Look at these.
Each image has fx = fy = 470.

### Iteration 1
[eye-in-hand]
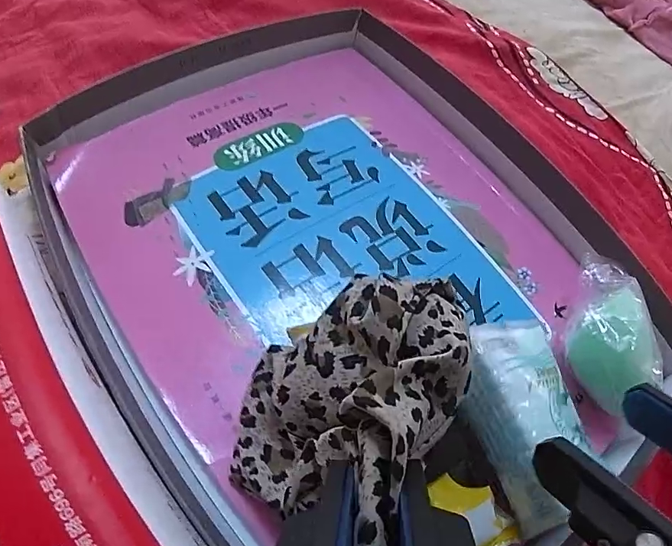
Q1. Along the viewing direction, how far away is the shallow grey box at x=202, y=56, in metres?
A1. In this image, the depth of the shallow grey box at x=202, y=56 is roughly 0.252 meters.


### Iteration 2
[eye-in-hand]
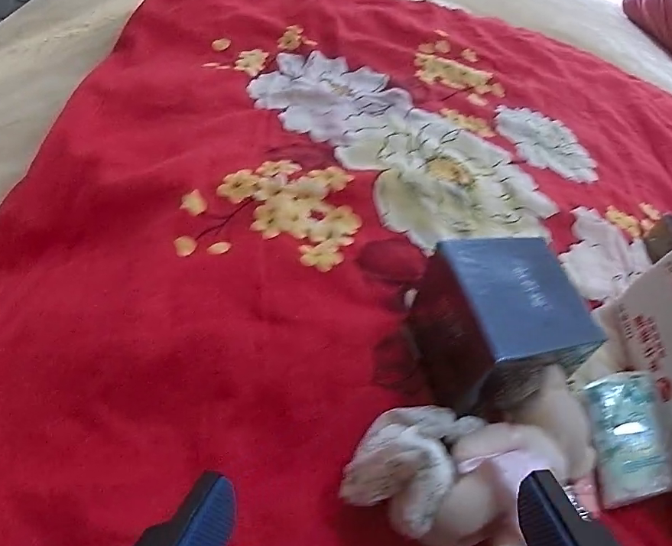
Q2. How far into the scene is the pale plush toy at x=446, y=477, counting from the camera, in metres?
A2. Seen from the camera, the pale plush toy at x=446, y=477 lies at a depth of 0.165 meters.

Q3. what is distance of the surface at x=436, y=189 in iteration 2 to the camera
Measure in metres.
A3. The image puts the surface at x=436, y=189 in iteration 2 at a depth of 0.338 meters.


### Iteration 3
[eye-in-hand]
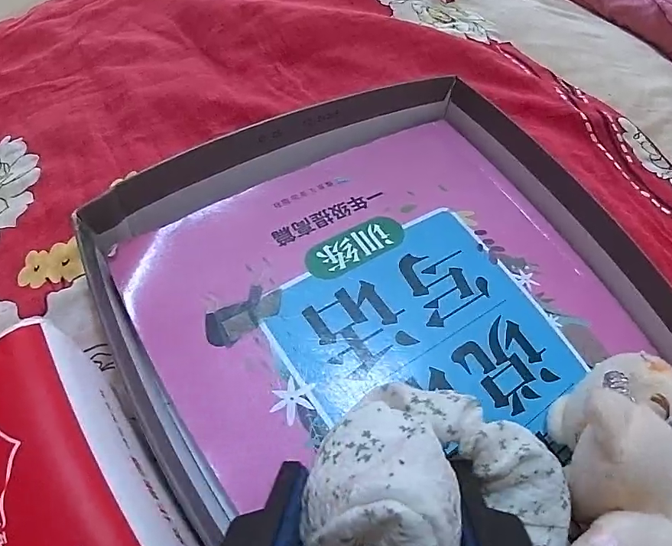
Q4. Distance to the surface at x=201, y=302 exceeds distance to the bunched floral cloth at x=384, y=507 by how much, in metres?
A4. The surface at x=201, y=302 sits deeper in the scene than the bunched floral cloth at x=384, y=507, by 0.119 meters.

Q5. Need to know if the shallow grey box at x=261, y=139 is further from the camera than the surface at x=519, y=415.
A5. Yes

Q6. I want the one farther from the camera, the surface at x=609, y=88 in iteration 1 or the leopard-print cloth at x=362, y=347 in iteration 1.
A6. Ranking the surface at x=609, y=88 in iteration 1 and the leopard-print cloth at x=362, y=347 in iteration 1 by depth, the farther comes out as the surface at x=609, y=88 in iteration 1.

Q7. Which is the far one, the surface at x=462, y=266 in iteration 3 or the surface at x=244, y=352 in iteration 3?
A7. Seen from the camera, of the surface at x=462, y=266 in iteration 3 and the surface at x=244, y=352 in iteration 3 the further one is the surface at x=462, y=266 in iteration 3.


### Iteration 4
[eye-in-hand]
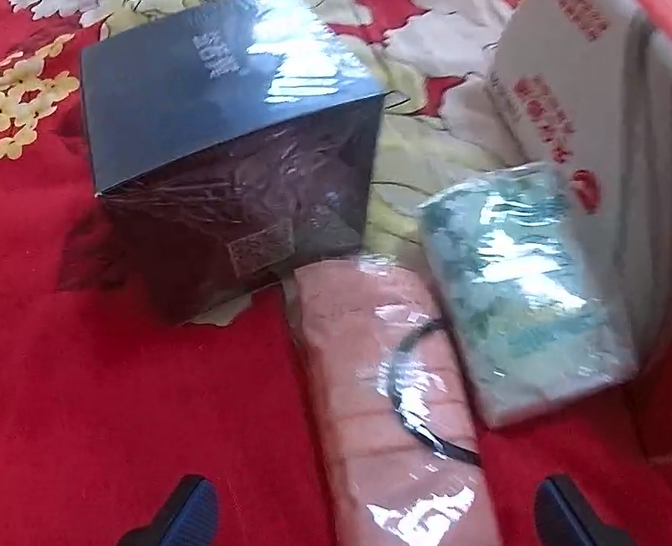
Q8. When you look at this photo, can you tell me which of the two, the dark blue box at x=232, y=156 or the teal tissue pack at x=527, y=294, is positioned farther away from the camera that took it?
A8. From the camera's viewpoint, the farther of the dark blue box at x=232, y=156 and the teal tissue pack at x=527, y=294 is the teal tissue pack.

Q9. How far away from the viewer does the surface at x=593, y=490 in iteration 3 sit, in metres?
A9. From the look of it, the surface at x=593, y=490 in iteration 3 is 0.101 meters from the camera.

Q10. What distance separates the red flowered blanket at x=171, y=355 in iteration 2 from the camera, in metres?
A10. The image puts the red flowered blanket at x=171, y=355 in iteration 2 at a depth of 0.229 meters.

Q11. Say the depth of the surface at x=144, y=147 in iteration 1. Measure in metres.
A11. The z-distance from the camera to the surface at x=144, y=147 in iteration 1 is 0.234 meters.

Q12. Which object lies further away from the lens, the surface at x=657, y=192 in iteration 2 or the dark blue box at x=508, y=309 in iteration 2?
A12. Out of the surface at x=657, y=192 in iteration 2 and the dark blue box at x=508, y=309 in iteration 2, the one further from the camera is the surface at x=657, y=192 in iteration 2.

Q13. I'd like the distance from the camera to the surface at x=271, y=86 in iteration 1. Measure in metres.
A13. Relative to the camera, the surface at x=271, y=86 in iteration 1 sits at a depth of 0.271 meters.

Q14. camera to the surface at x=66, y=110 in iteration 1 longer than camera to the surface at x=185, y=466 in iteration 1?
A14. Yes

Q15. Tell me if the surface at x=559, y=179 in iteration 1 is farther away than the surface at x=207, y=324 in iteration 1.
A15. Yes

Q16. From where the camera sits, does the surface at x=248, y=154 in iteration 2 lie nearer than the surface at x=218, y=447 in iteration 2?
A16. No

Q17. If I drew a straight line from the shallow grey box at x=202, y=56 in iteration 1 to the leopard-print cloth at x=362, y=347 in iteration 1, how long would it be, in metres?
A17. The shallow grey box at x=202, y=56 in iteration 1 and the leopard-print cloth at x=362, y=347 in iteration 1 sit about 0.212 meters from each other.

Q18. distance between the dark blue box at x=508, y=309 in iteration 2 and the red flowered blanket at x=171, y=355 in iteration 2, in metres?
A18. Measured point to point, the dark blue box at x=508, y=309 in iteration 2 and the red flowered blanket at x=171, y=355 in iteration 2 are 0.170 meters apart.

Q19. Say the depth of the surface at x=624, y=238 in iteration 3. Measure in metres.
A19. From the lens, the surface at x=624, y=238 in iteration 3 is about 0.209 meters away.

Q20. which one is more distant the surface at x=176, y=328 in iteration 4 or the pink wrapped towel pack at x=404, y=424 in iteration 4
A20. Comparing how far the surface at x=176, y=328 in iteration 4 and the pink wrapped towel pack at x=404, y=424 in iteration 4 are from the camera, the farther is the surface at x=176, y=328 in iteration 4.

